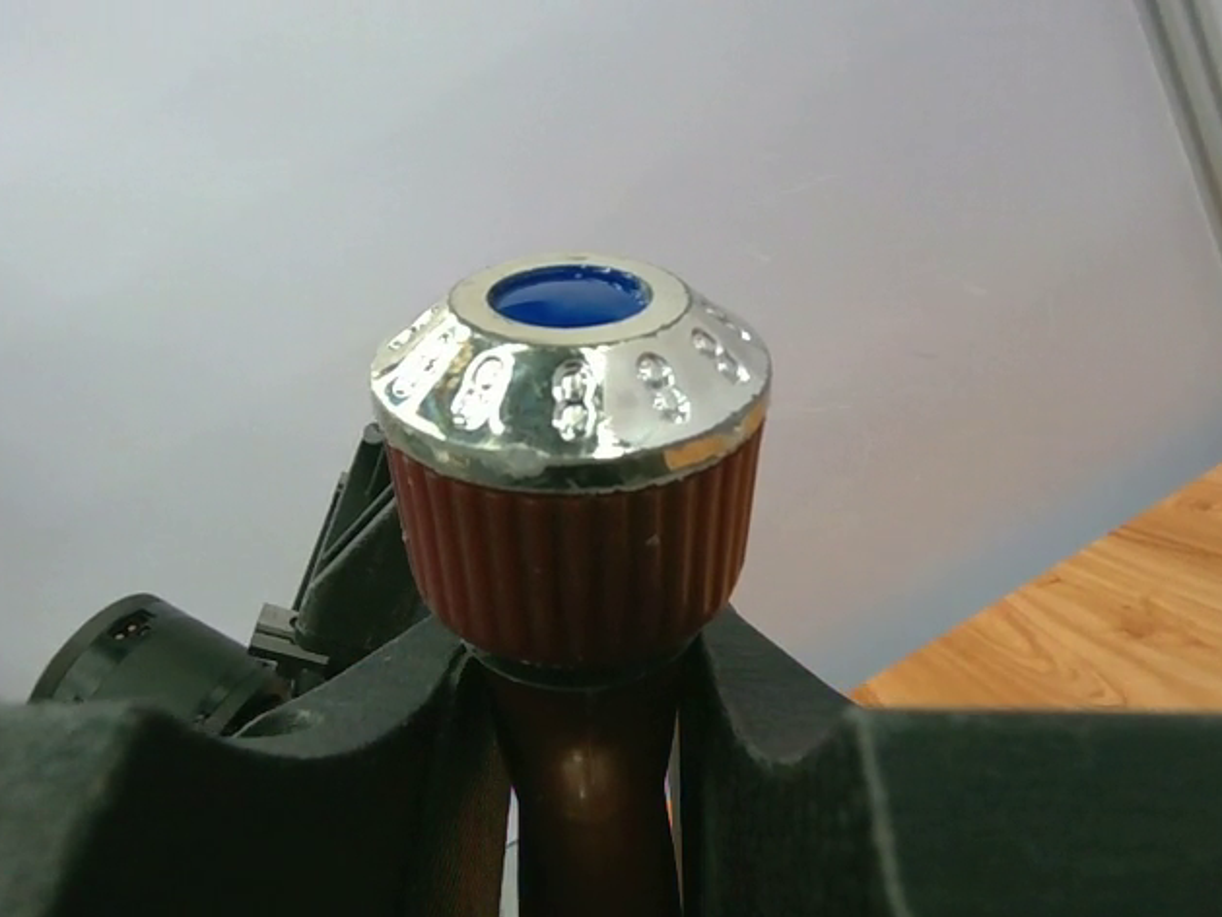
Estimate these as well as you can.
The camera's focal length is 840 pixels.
width (the ribbed round knob): 3.5 cm
the ribbed round knob distance to camera: 7.2 cm
